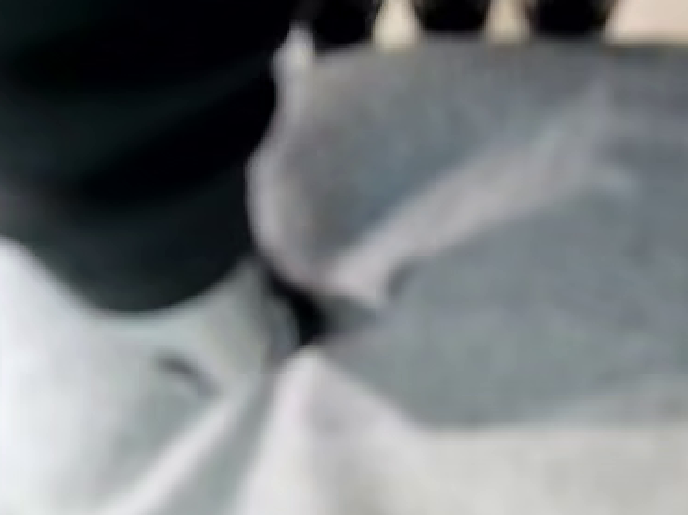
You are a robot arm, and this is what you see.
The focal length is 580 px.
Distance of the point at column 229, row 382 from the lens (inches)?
It's about 3.7 in away.
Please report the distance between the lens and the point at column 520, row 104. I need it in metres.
It's 0.095 m away.
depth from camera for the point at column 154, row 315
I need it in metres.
It's about 0.084 m away.
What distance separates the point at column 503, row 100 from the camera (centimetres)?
Its depth is about 9.6 cm.
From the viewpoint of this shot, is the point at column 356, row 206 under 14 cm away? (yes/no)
Yes
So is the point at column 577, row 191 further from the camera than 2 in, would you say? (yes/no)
Yes
